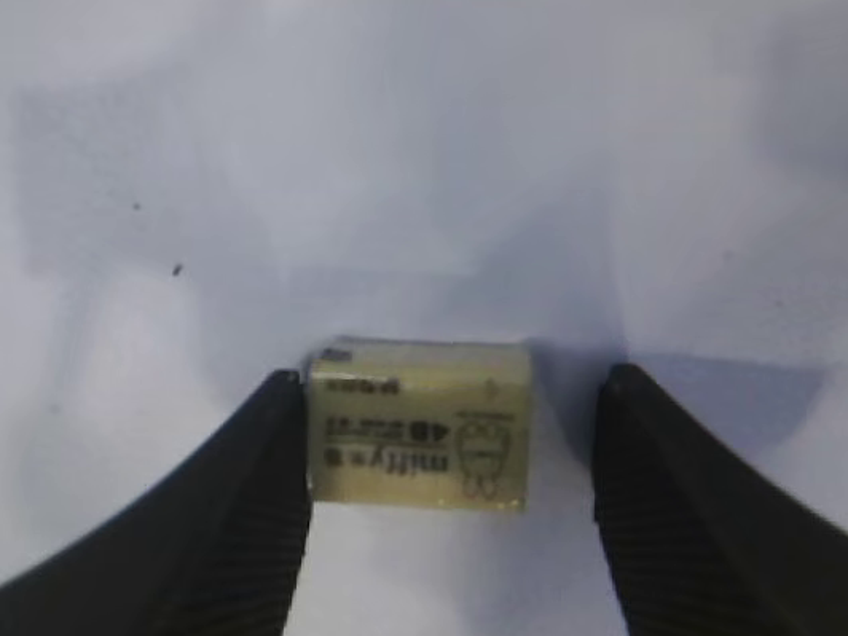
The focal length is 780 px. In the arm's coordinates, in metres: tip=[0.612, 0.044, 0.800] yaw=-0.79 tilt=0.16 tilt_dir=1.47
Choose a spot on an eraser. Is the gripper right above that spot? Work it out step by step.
Eraser: pixel (416, 445)
Spot straight below the gripper: (448, 390)
Error right in the image ~ -0.004 m
Error up in the image ~ -0.004 m
Image right, in the arm's axes = (cos(yaw), sin(yaw)) = (cos(-0.79), sin(-0.79)) = (0.704, -0.710)
Image up, in the arm's axes = (-sin(yaw), cos(yaw)) = (0.710, 0.704)
Move = error right * image right + error up * image up = -0.004 * (0.704, -0.710) + (-0.004) * (0.710, 0.704) = (-0.006, 0.000) m
Goal = tip + move = (0.612, 0.044) + (-0.006, 0.000) = (0.606, 0.044) m
Distance to move = sqrt((-0.006)**2 + 0.000**2) = 0.006 m
Lined up (within 0.02 m)? 0.006 < 0.02, so yes
